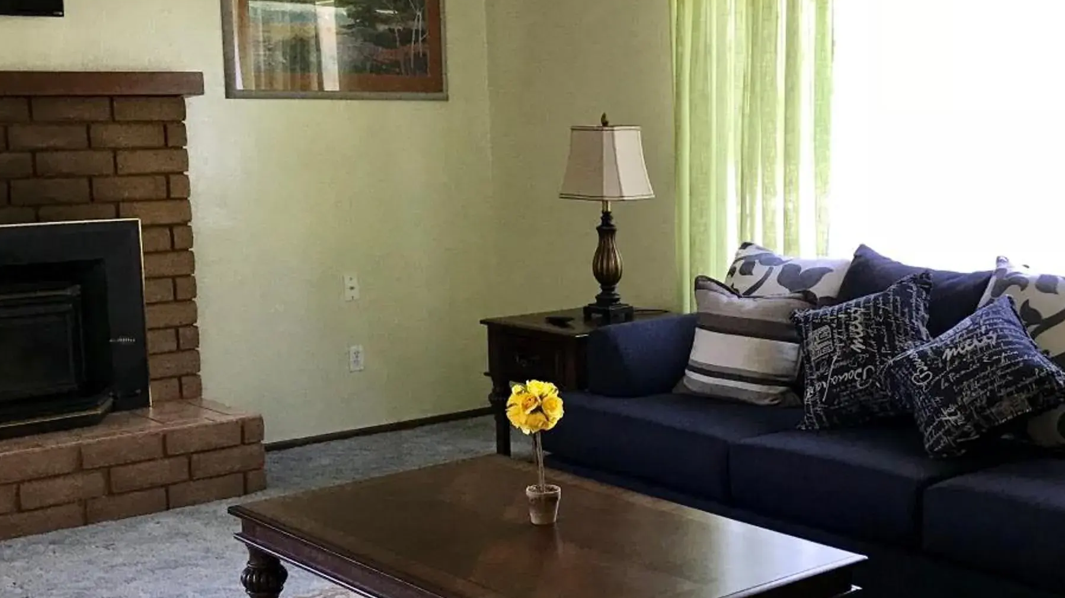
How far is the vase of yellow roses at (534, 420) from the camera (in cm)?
278.3
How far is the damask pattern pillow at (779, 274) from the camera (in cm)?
442.2
